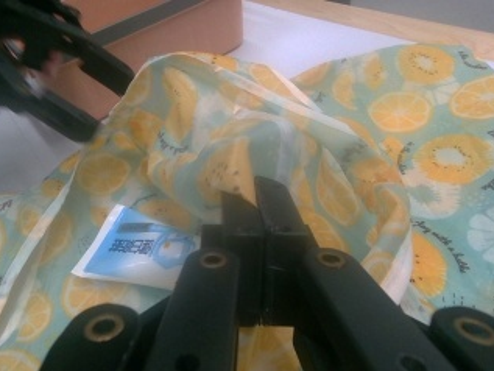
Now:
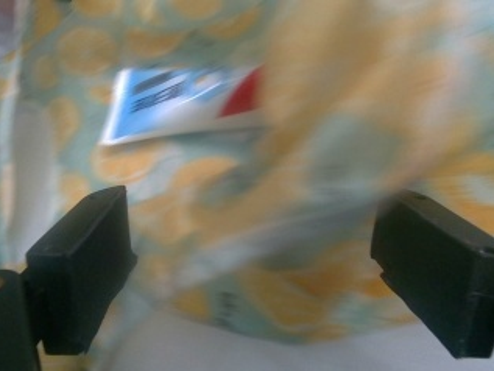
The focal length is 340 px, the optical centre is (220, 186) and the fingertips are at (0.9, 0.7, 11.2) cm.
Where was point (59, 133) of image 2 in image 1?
[50, 246]
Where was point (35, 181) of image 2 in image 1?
[10, 302]
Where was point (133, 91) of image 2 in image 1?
[119, 228]
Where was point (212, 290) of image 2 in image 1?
out of view
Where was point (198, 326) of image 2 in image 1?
out of view
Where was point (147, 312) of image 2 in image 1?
out of view
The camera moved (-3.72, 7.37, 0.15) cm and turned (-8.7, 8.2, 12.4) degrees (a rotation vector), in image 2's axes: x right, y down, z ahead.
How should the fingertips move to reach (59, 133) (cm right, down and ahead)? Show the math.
In image 1: (50, 246)
Lens distortion: small
With the camera's turn undone = (50, 246) rotated by (8.7, -8.2, -12.4) degrees = (2, 239)
Shift in y = 239 - 133 = 106 px
Pixels from centre = 239 - 186 = 53 px
Depth = (focal length * move down - pixels from centre * move ahead) / shift = (340 * 7.37 - 53 * 0.15) / 106 = (2505.8 - 7.95) / 106 = 2497.85 / 106 = 23.6 cm
Right of the camera = (x - centre x) * depth / focal length = (59 - 220) * 23.6 / 340 = -11.2 cm
Down from the camera = (y - centre y) * depth / focal length = (133 - 186) * 23.6 / 340 = -3.7 cm
Offset = (right, down, depth) - fingertips = (-11.2, -3.7, 23.6) - (0.9, 0.7, 11.2) = (-12.1, -4.4, 12.4) cm
Would the fingertips close on that exact spot? no
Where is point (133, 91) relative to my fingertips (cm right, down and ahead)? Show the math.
In image 1: (119, 228)
Lens distortion: small
With the camera's turn undone = (119, 228) rotated by (8.7, -8.2, -12.4) degrees = (72, 204)
Shift in y = 204 - 91 = 113 px
Pixels from centre = 204 - 186 = 18 px
Depth = (focal length * move down - pixels from centre * move ahead) / shift = (340 * 7.37 - 18 * 0.15) / 113 = (2505.8 - 2.7) / 113 = 2503.1 / 113 = 22.2 cm
Right of the camera = (x - centre x) * depth / focal length = (133 - 220) * 22.2 / 340 = -5.7 cm
Down from the camera = (y - centre y) * depth / focal length = (91 - 186) * 22.2 / 340 = -6.2 cm
Offset = (right, down, depth) - fingertips = (-5.7, -6.2, 22.2) - (0.9, 0.7, 11.2) = (-6.6, -6.9, 11.0) cm
Would the fingertips close on that exact spot? no
